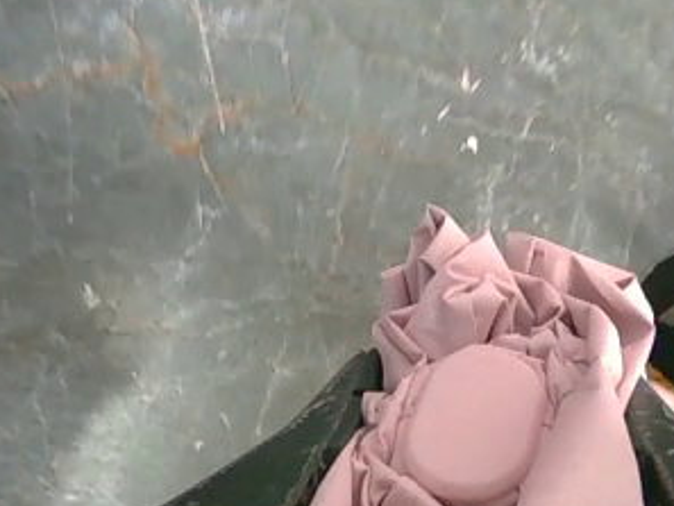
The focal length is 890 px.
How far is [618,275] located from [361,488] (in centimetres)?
5.1

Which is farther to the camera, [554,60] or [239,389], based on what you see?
[554,60]

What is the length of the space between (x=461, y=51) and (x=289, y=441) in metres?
0.25

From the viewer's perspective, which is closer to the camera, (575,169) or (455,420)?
(455,420)

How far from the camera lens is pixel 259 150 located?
27.1cm

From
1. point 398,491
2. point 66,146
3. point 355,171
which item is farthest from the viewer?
point 355,171

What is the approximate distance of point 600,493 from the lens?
0.300 feet

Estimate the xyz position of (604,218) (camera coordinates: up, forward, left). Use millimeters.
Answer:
(18, 446, -138)

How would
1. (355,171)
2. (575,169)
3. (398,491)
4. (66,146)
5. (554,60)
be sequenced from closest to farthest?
1. (398,491)
2. (66,146)
3. (355,171)
4. (554,60)
5. (575,169)

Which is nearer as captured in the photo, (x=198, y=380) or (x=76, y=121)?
(x=76, y=121)

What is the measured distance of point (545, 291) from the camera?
122mm

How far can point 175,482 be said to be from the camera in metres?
0.27

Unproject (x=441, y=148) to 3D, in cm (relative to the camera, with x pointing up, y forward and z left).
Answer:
(3.9, 33.5, -4.0)

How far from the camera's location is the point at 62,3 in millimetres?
221

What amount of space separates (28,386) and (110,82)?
0.252ft

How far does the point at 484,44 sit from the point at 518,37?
25 mm

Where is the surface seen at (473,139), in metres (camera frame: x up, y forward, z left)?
(0.045, 0.349, -0.054)

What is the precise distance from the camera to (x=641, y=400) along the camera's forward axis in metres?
0.12

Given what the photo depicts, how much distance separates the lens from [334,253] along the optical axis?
11.88 inches

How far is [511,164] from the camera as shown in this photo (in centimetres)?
37.2

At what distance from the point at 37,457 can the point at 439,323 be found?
0.493ft

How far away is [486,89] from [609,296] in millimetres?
239

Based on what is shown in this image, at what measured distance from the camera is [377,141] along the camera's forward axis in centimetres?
30.8
